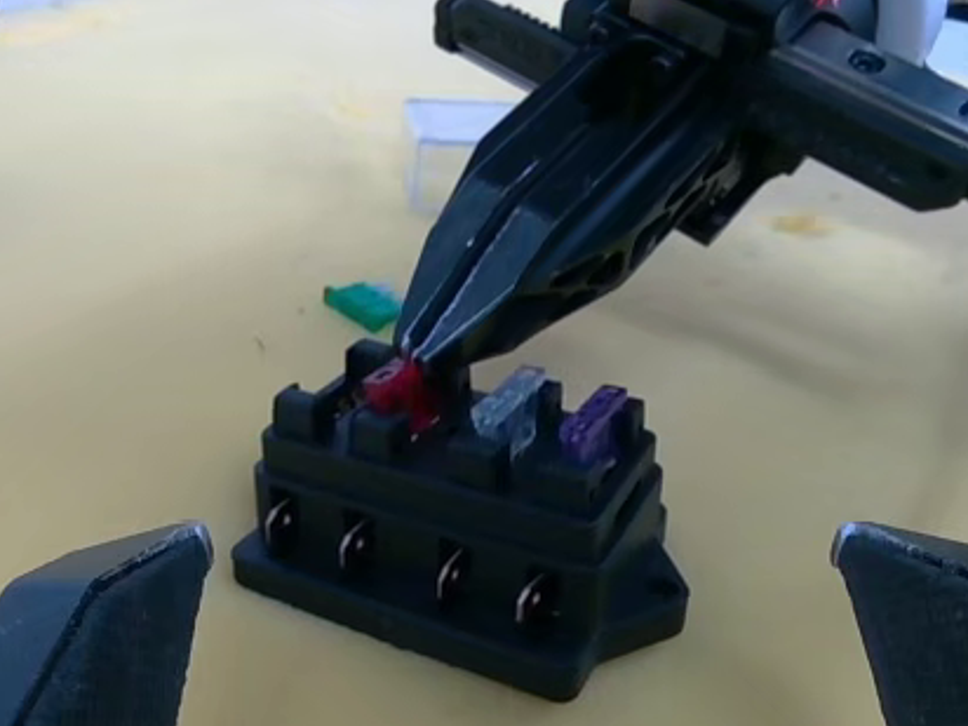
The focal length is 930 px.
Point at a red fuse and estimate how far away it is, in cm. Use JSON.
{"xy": [398, 388], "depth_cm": 15.3}
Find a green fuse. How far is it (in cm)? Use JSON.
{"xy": [372, 306], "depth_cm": 22.8}
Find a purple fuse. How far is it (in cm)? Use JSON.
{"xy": [586, 435], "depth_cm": 14.4}
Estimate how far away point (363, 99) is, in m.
0.357
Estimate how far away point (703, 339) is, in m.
0.238
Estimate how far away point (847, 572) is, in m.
0.101
